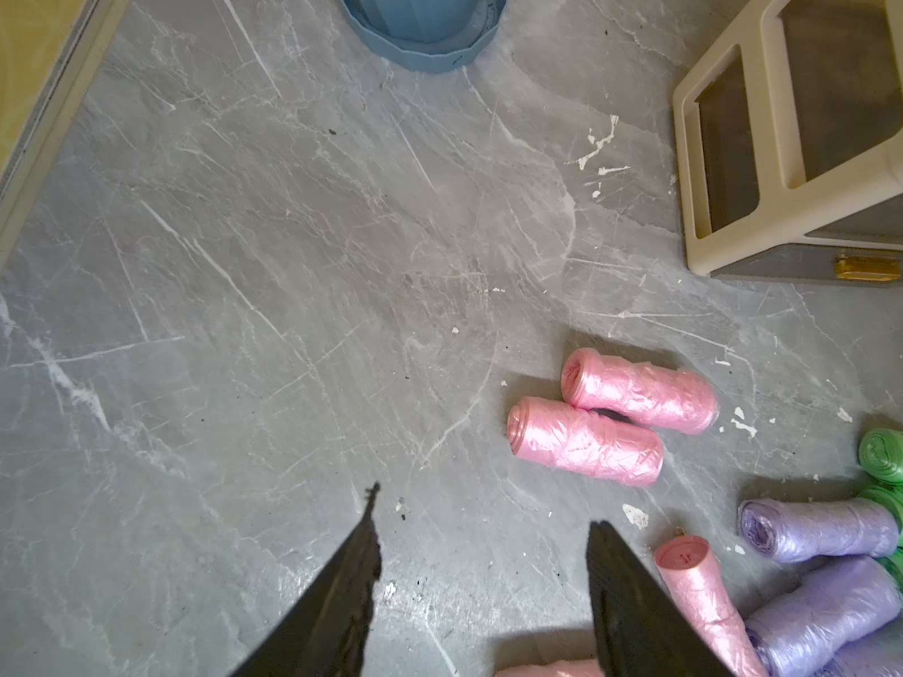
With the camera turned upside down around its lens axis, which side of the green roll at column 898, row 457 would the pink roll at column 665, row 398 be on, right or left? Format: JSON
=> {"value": "right"}
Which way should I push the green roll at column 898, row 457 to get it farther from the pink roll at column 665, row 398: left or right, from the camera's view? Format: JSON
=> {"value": "right"}
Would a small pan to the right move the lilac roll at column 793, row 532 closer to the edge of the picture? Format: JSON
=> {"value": "no"}
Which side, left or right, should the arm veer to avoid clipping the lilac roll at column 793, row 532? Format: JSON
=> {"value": "left"}
